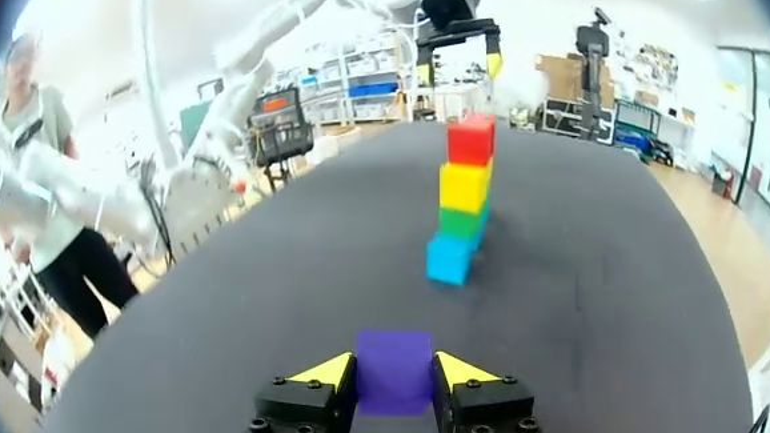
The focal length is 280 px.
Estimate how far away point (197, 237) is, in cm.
53.7
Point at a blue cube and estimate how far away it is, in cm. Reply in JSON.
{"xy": [450, 253], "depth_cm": 21.8}
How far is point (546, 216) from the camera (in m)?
0.306
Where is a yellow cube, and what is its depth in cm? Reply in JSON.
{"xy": [465, 184], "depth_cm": 20.1}
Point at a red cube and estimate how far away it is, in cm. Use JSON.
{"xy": [470, 136], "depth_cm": 18.6}
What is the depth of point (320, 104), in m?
4.718
